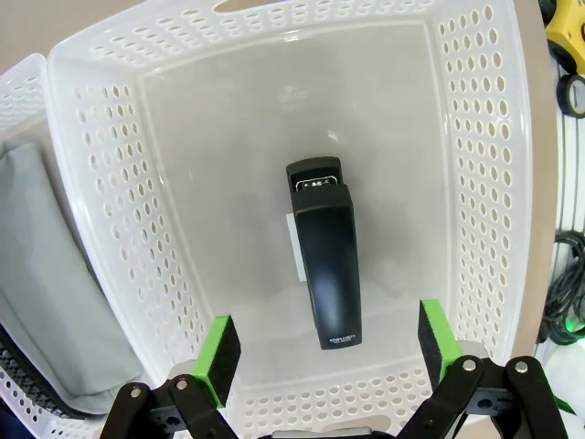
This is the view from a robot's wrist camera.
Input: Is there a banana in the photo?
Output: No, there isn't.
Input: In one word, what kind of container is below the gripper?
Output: Basket
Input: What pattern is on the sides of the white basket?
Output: The sides have rows of small oval holes.
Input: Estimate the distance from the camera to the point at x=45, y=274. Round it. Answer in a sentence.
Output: Along the camera's viewing axis, the point at x=45, y=274 is 18 cm out.
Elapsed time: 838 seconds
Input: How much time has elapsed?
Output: 838 seconds have elapsed.
